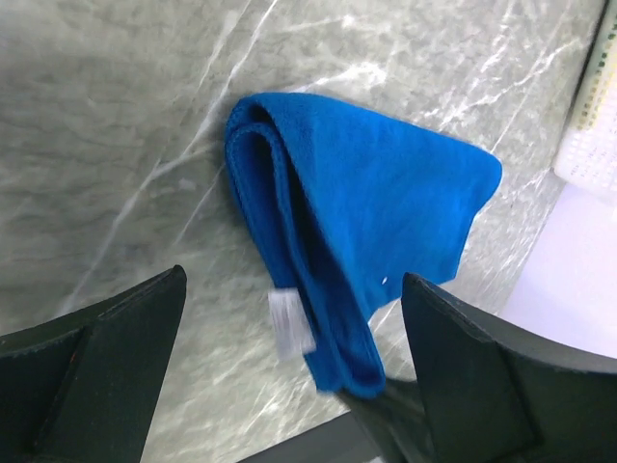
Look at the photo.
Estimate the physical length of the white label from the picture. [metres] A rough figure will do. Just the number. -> 0.03
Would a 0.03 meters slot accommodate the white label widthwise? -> Yep
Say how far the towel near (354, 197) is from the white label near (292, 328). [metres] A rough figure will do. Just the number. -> 0.11
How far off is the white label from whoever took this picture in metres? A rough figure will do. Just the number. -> 0.15
